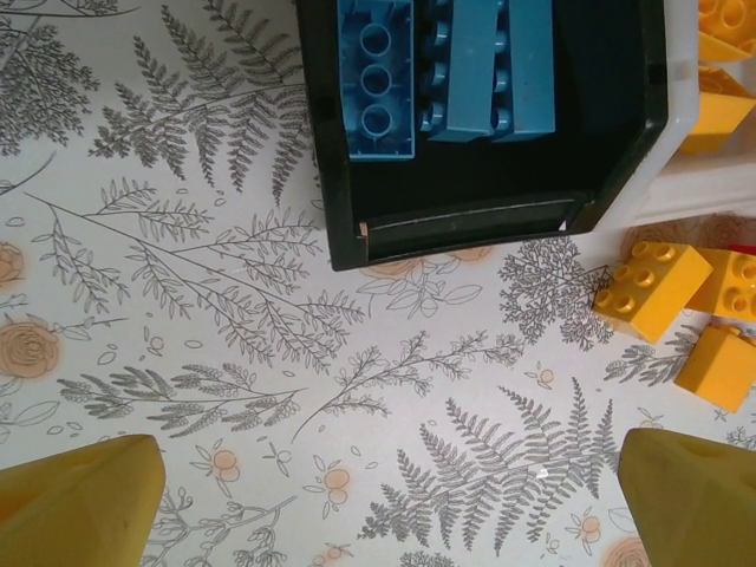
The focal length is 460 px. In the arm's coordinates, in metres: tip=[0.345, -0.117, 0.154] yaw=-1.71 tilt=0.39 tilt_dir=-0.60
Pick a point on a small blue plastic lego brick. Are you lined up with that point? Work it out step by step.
Small blue plastic lego brick: pixel (461, 47)
Going straight down, the gripper lands at: (338, 324)
Gap right in the image ≈ 0.050 m
Gap up in the image ≈ 0.120 m
Image right, in the arm's axes = (cos(yaw), sin(yaw)) = (cos(-1.71), sin(-1.71)) = (-0.139, -0.990)
Image up, in the arm's axes = (-sin(yaw), cos(yaw)) = (0.990, -0.139)
Move = gap right · image right + gap up · image up = 0.050 · (-0.139, -0.990) + 0.120 · (0.990, -0.139) = (0.112, -0.066) m
New position = tip + move = (0.345, -0.117) + (0.112, -0.066) = (0.457, -0.183) m
Distance to move = √(0.112² + (-0.066)²) = 0.130 m
Lined up (within 0.02 m)? 0.130 ≥ 0.02, so no
